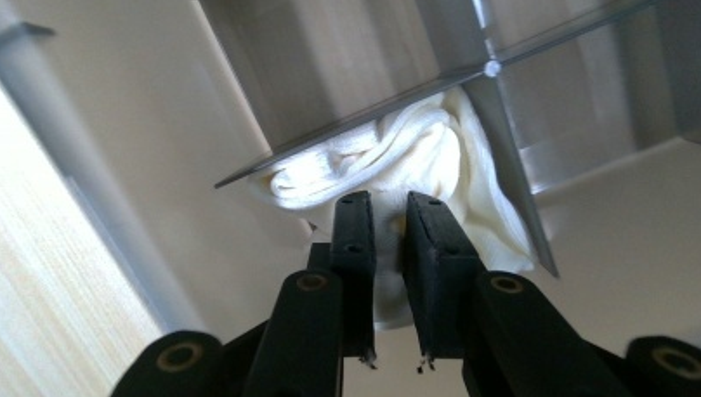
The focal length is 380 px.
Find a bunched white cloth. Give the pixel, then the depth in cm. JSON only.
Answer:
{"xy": [417, 155], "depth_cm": 10.1}

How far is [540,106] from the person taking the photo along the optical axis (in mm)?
138

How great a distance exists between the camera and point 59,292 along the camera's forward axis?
16.0 cm

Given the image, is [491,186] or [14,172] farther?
[14,172]

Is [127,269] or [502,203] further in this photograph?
[127,269]

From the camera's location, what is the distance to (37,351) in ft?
0.552

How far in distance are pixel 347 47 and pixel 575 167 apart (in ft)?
0.317

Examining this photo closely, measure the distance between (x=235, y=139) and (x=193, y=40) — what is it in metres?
0.037

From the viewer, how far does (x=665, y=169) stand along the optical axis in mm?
140

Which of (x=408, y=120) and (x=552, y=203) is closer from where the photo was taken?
(x=408, y=120)

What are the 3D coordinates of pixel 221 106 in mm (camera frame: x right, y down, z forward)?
(-47, -34, 138)

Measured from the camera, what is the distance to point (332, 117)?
0.455 feet

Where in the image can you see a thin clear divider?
(434, 82)

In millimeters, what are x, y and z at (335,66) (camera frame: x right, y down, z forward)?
(-5, -47, 134)

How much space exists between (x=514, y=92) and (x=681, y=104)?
5.9cm

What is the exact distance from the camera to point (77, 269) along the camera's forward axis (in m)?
0.157

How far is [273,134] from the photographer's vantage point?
141 mm

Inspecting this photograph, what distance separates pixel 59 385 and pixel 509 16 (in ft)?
0.803

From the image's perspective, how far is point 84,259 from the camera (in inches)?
6.13
